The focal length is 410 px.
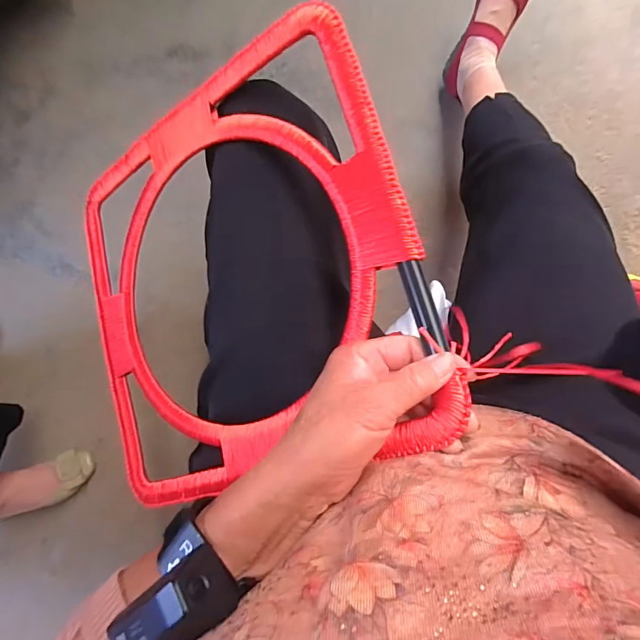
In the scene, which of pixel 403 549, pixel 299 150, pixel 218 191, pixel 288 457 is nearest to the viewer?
pixel 403 549

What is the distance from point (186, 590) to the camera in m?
0.182

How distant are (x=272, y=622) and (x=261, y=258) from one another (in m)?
0.251

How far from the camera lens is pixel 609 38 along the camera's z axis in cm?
79.2

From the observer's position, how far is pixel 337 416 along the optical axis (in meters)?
0.230

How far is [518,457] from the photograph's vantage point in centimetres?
24.4

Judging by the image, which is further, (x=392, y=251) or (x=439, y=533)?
(x=392, y=251)

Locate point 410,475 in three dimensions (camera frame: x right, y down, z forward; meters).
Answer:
(0.052, 0.090, 0.233)

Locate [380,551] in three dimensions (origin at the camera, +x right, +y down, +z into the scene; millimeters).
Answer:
(30, 114, 198)

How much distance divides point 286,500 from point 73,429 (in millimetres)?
1001

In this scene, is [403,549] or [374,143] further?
[374,143]

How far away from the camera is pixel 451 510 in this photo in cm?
20.9

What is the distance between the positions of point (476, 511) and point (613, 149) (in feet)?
2.884

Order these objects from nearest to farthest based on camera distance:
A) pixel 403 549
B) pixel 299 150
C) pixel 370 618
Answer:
pixel 370 618, pixel 403 549, pixel 299 150

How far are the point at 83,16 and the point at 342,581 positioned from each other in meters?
1.346

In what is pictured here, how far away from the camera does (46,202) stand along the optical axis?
98.8 centimetres

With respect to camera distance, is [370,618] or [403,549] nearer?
[370,618]

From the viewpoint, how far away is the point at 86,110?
39.86 inches

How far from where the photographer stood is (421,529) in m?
0.205

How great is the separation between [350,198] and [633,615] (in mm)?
267

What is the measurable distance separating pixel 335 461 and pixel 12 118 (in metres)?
1.312

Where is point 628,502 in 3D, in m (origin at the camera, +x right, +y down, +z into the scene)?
(0.187, 0.110, 0.237)

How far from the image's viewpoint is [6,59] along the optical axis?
1007mm
